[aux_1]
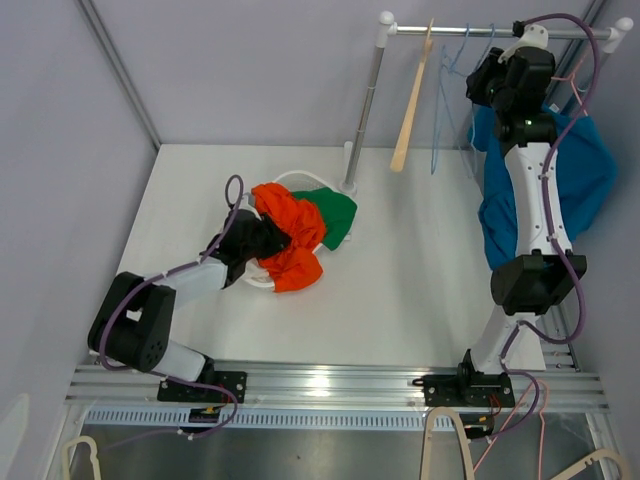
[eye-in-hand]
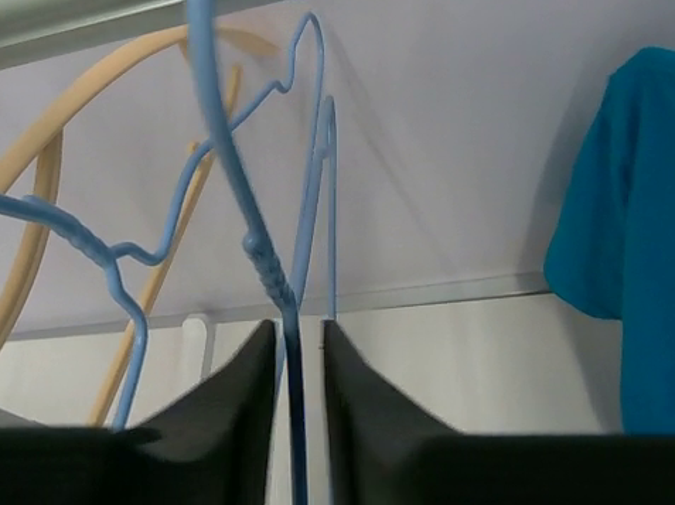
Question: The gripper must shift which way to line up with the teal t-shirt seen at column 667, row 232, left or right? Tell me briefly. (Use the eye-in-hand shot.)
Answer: I'm going with right.

